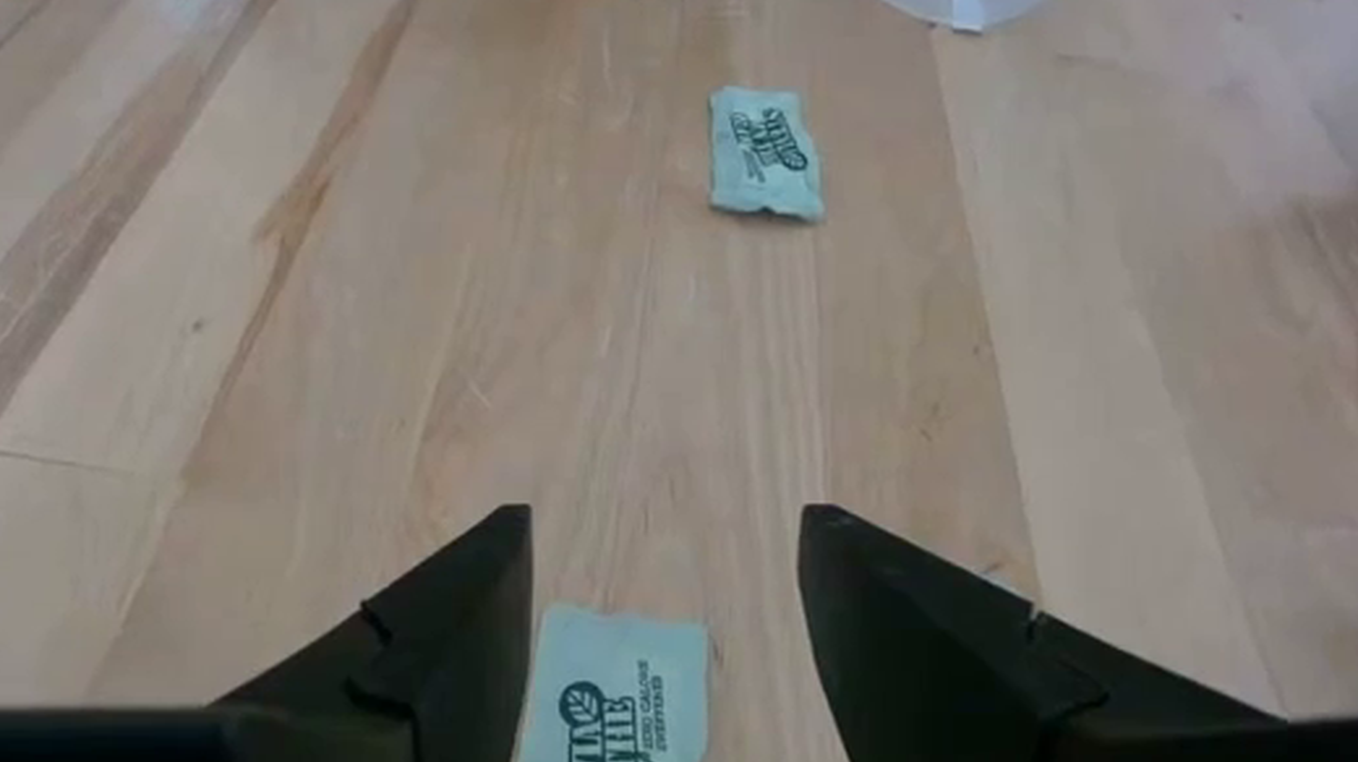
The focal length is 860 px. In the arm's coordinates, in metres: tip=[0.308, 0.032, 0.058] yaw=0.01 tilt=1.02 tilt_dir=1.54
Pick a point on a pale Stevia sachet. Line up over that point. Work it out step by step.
Pale Stevia sachet: pixel (612, 755)
Spot straight below the gripper: (605, 718)
Gap right in the image ≈ 0.001 m
Gap up in the image ≈ -0.007 m
Image right, in the arm's axes = (cos(yaw), sin(yaw)) = (cos(0.01), sin(0.01)) = (1.000, 0.010)
Image up, in the arm's axes = (-sin(yaw), cos(yaw)) = (-0.010, 1.000)
Move = gap right * image right + gap up * image up = 0.001 * (1.000, 0.010) + (-0.007) * (-0.010, 1.000) = (0.001, -0.007) m
Goal = tip + move = (0.308, 0.032) + (0.001, -0.007) = (0.309, 0.025) m
Length of the move = sqrt(0.001^2 + (-0.007)^2) = 0.007 m
Lined up already (within 0.02 m)? 0.007 < 0.02, so yes
